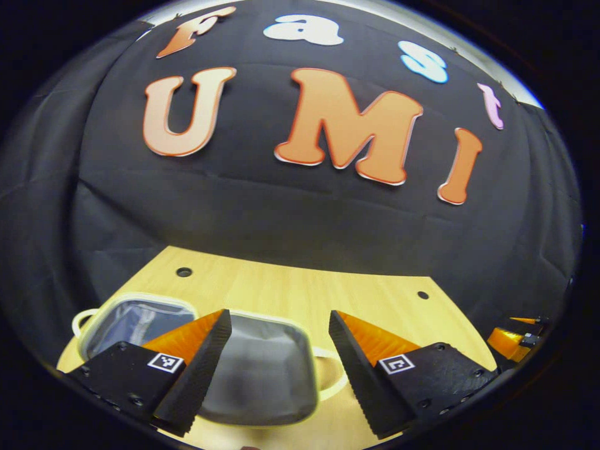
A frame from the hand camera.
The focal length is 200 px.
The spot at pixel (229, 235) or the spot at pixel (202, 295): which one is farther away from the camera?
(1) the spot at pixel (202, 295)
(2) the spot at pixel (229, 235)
2

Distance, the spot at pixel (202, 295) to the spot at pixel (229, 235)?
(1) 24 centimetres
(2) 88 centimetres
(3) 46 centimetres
1

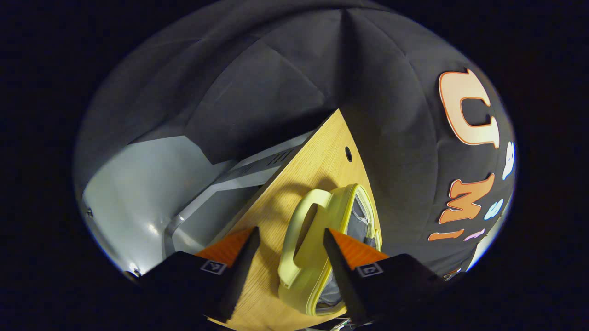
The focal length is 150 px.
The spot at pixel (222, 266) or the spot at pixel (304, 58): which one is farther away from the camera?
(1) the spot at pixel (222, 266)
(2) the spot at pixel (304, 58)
2

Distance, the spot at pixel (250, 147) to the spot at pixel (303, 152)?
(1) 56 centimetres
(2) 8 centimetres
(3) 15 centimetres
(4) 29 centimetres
1

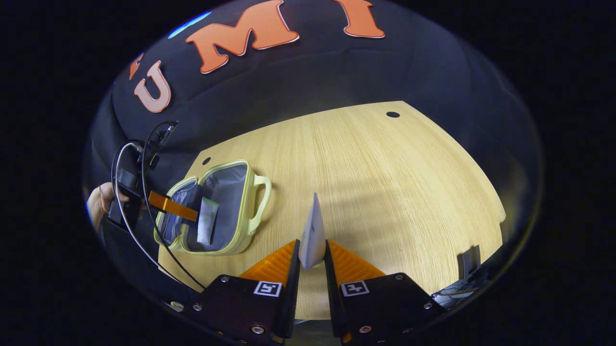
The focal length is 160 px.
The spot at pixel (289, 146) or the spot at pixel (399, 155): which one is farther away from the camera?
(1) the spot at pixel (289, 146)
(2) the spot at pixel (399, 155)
1

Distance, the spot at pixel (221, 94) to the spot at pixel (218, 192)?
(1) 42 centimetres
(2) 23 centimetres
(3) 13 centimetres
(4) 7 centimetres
1

